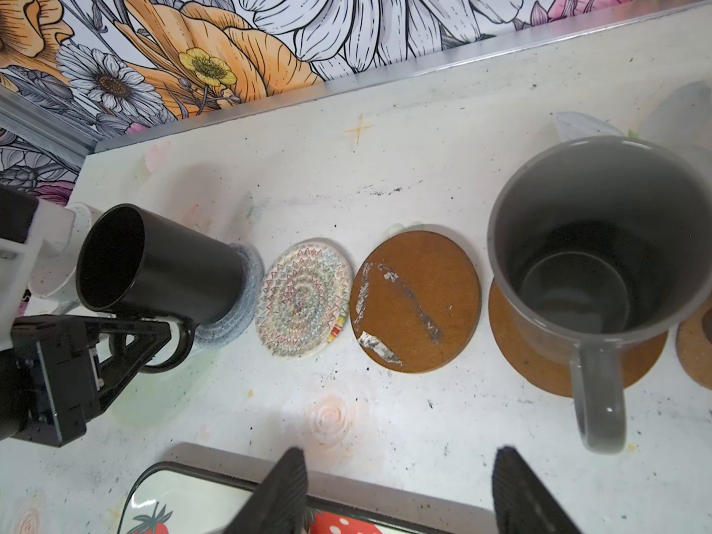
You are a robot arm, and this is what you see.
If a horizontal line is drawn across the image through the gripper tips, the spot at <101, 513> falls below it.
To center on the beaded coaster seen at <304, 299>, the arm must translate left.
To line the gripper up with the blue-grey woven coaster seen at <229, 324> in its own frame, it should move 6.5 inches to the left and 4.5 inches down.
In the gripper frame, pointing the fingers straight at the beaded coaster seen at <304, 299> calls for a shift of 3.3 inches to the left and 3.2 inches down.
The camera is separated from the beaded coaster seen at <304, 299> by 12.7 inches.
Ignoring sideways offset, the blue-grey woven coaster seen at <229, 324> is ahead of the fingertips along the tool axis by 8.9 inches.
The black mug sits 10.4 inches from the gripper's fingertips.
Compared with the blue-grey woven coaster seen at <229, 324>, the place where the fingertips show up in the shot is lower.
